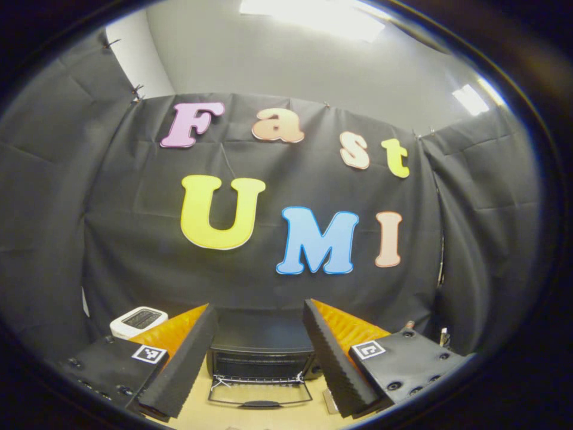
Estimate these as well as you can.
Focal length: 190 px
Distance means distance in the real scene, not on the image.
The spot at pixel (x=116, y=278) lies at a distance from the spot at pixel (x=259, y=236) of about 71.1 cm.
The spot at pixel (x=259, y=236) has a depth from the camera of 74.9 cm.
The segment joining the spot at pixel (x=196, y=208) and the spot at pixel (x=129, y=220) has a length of 33.1 cm.
